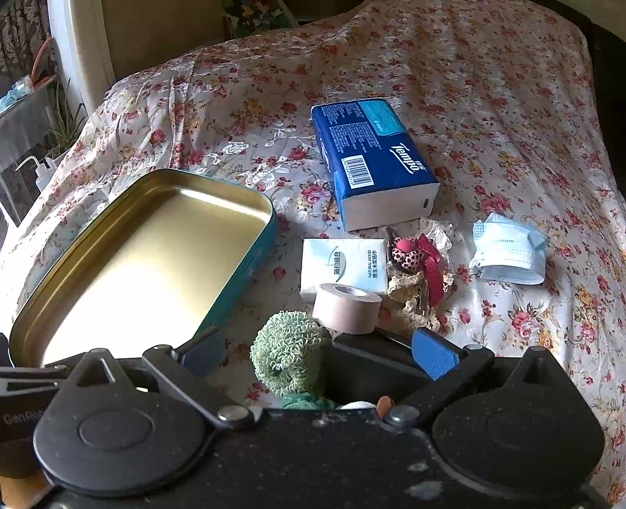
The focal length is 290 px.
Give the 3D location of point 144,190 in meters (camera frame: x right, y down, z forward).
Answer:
(-0.226, -0.087, 0.318)

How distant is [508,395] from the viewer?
2.15 inches

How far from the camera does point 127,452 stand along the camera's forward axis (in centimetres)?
3.6

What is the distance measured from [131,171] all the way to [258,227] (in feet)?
0.824

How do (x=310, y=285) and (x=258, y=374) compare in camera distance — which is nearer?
(x=258, y=374)

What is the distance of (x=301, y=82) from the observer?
1.438ft

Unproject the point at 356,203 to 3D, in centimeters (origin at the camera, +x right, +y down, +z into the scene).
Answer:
(3.2, -4.9, 25.6)

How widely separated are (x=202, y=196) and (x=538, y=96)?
756 mm

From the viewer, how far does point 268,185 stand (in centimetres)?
33.0

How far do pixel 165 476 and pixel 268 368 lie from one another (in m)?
0.152

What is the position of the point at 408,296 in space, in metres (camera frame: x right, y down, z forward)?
(0.074, 0.033, 0.238)

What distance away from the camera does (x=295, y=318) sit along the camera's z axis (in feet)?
0.636

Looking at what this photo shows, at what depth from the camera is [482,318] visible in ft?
0.755

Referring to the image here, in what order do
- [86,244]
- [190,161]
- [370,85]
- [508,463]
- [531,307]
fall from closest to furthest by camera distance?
[508,463]
[531,307]
[86,244]
[190,161]
[370,85]

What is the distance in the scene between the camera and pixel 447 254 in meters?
0.245

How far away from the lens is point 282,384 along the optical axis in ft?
0.603

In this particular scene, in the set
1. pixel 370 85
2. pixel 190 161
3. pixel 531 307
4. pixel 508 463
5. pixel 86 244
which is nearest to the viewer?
pixel 508 463

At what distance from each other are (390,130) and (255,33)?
2.248ft

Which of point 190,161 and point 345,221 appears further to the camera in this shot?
point 190,161

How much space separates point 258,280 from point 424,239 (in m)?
0.160

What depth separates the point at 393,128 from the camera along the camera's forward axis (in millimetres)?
286

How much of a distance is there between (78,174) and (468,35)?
3.130ft
